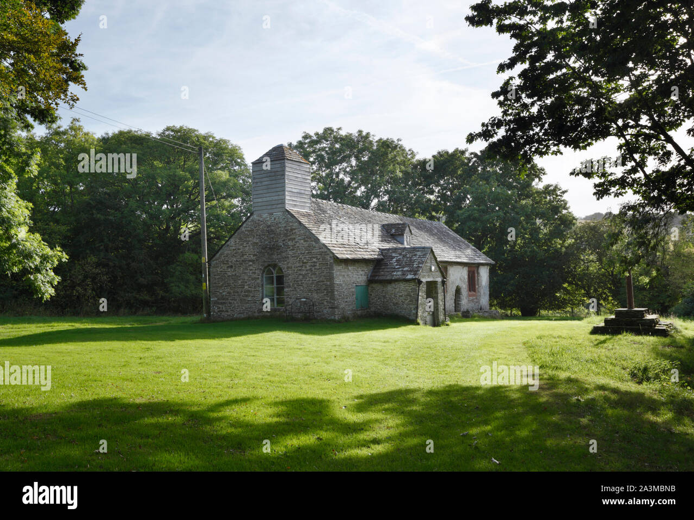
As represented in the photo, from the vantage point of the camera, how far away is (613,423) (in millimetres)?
7328

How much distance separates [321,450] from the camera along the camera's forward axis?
5962 millimetres

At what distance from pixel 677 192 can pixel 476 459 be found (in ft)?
35.1

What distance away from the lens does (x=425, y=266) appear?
24.9m

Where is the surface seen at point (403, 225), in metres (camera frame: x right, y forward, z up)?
(3.66, 31.03, 2.24)

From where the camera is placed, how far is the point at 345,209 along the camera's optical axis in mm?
30250

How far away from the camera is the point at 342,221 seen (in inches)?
1109

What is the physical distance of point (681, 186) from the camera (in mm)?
12029

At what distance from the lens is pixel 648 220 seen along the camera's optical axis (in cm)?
1368

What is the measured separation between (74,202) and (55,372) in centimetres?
3205

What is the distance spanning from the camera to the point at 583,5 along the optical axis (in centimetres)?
1173

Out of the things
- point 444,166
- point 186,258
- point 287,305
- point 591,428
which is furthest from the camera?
point 444,166

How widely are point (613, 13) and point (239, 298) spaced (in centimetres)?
2129

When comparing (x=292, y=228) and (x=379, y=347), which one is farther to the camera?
(x=292, y=228)

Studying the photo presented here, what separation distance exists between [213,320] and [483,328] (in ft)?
45.5

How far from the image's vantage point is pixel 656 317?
16879 millimetres

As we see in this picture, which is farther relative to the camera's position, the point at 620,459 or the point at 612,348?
the point at 612,348

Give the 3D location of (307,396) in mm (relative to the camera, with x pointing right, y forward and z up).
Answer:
(-704, 8620, -2447)

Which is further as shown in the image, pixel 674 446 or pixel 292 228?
pixel 292 228

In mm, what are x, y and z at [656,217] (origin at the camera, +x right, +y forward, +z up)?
(8869, 13739, 1227)

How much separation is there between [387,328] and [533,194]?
30.8 metres

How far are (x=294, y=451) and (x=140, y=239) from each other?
34.9 meters

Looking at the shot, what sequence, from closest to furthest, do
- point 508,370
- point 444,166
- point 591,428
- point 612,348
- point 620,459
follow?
1. point 620,459
2. point 591,428
3. point 508,370
4. point 612,348
5. point 444,166
